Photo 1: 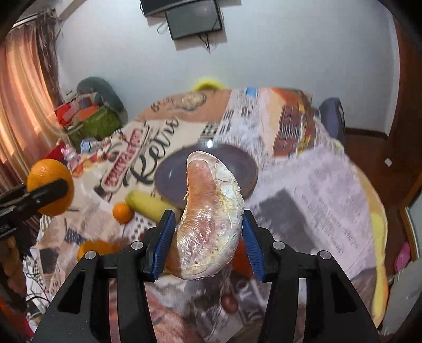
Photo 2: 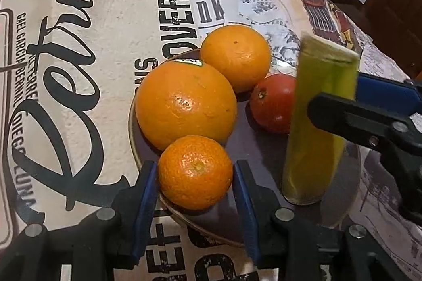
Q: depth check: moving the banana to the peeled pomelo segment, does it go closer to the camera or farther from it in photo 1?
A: closer
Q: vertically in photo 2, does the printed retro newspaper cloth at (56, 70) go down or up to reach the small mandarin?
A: down
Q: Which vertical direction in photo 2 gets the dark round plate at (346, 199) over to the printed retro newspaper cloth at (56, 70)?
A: up
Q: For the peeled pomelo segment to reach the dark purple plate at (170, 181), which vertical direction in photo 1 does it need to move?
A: up
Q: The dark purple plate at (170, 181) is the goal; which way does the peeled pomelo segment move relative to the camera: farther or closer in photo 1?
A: farther
